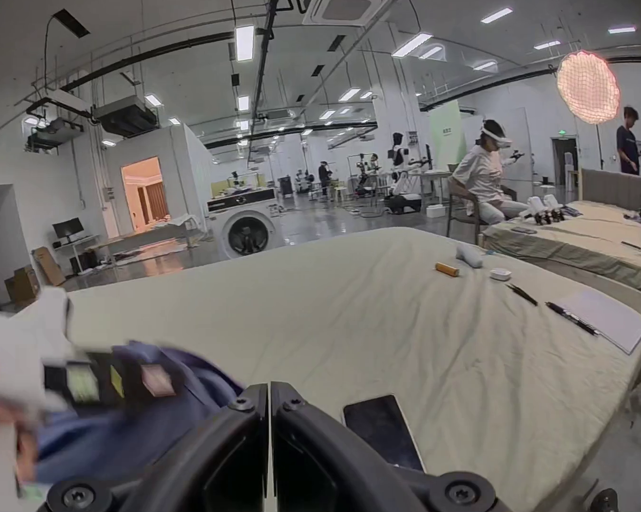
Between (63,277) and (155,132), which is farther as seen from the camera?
(155,132)

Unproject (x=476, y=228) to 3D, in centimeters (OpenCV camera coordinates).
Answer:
(121.9, -21.9, 189.5)

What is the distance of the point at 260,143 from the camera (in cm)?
807.9

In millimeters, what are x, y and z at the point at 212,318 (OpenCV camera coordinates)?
(-252, 147, 589)

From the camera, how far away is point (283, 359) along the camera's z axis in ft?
1.386

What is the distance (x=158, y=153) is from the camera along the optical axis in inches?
231.00

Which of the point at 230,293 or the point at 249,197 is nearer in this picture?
the point at 230,293

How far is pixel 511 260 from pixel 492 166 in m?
1.564

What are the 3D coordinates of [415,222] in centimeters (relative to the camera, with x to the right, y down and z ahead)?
(154.6, -53.8, 422.8)

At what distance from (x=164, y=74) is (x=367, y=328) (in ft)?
30.746

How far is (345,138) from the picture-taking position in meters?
8.538

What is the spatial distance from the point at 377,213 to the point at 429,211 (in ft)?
4.514

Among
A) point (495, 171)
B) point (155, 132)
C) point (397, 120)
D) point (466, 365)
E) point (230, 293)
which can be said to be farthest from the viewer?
point (397, 120)

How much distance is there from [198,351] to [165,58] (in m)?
8.474

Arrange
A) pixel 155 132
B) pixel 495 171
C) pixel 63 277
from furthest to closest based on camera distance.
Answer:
pixel 155 132
pixel 63 277
pixel 495 171

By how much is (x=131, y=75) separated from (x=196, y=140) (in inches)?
119.34

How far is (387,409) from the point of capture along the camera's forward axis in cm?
29.2

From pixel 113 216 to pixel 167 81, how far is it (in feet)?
15.810

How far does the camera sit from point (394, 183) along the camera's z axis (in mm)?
5159

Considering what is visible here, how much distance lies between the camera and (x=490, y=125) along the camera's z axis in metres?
1.753

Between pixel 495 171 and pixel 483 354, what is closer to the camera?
pixel 483 354

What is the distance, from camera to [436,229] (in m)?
3.569

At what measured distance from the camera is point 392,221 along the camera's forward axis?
4.574 m
